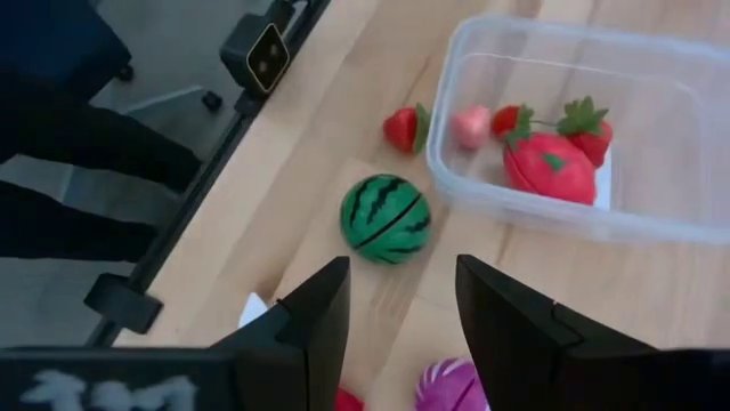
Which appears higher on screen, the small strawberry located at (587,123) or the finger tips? The small strawberry located at (587,123).
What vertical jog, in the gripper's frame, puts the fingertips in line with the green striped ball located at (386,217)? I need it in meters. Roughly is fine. 0.03m down.
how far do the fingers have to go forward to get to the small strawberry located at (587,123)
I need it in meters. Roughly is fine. 0.17m.
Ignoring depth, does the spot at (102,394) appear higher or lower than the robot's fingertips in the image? Lower.
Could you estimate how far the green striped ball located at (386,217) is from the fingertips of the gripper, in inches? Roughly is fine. 5in.
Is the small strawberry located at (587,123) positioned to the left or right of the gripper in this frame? Right.
